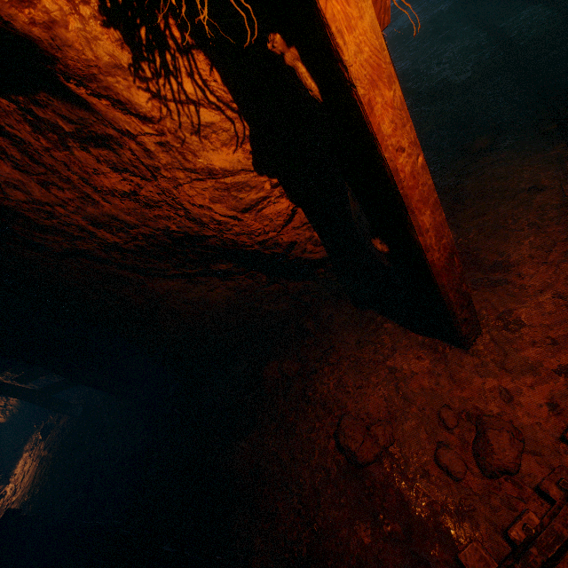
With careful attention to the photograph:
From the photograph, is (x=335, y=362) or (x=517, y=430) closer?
(x=517, y=430)

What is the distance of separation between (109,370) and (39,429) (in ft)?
15.7

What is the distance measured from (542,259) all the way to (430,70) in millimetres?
5327

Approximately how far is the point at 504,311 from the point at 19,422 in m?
11.5

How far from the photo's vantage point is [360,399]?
9.56 ft

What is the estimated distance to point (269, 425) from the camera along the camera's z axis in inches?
132

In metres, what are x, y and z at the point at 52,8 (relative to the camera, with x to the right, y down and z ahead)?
(-1.12, -1.33, 1.37)

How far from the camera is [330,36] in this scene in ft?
3.54

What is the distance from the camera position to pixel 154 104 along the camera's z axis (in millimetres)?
1800

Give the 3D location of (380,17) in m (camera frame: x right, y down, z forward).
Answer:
(0.40, -1.10, 1.17)

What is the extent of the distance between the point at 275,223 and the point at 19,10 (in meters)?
1.87

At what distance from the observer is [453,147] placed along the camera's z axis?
446 centimetres

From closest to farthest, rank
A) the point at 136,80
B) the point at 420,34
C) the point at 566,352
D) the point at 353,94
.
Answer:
1. the point at 353,94
2. the point at 136,80
3. the point at 566,352
4. the point at 420,34

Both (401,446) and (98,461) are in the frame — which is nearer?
(401,446)

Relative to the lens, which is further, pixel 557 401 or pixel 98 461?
pixel 98 461

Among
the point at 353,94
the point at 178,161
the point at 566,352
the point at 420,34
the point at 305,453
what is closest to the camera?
the point at 353,94

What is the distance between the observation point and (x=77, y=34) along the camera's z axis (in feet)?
4.83

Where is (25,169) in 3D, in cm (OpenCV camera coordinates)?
(-210, -92, 230)

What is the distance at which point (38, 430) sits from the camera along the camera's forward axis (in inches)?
291

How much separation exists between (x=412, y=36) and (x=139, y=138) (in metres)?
9.37

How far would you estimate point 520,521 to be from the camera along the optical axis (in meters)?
1.86

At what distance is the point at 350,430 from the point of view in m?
2.59

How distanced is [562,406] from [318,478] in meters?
2.09
